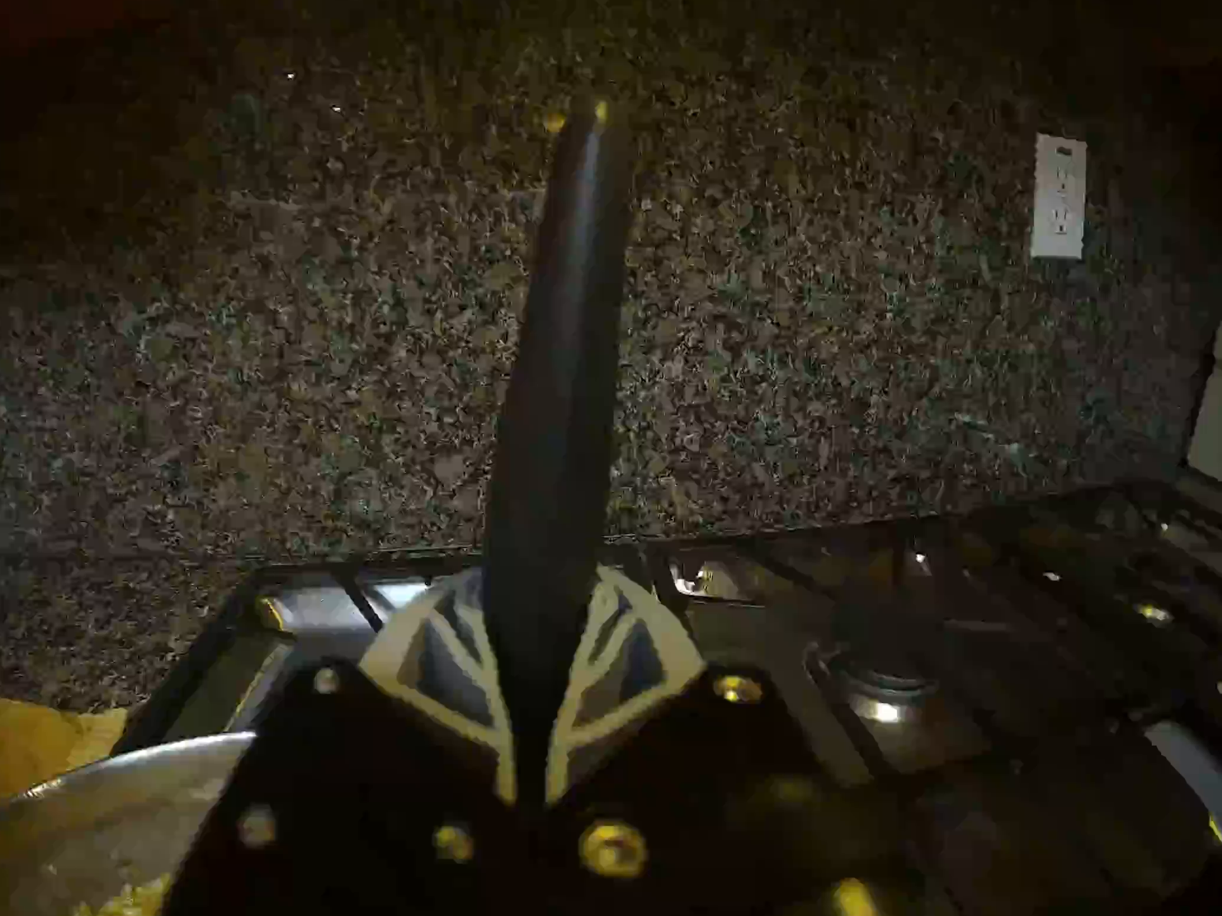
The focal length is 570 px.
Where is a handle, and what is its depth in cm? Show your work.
Pixel: (551, 478)
Edges: (496, 442), (610, 458)
Size in pixels = √((610 - 496)² + (458 - 442)²) = 115 px
Physical size ≈ 2.0 cm
Depth = focal length · physical size / size in pixels = 570 · 2.0 / 115 = 9.9 cm
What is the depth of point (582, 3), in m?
0.393
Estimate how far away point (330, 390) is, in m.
0.470
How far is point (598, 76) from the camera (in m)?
0.408
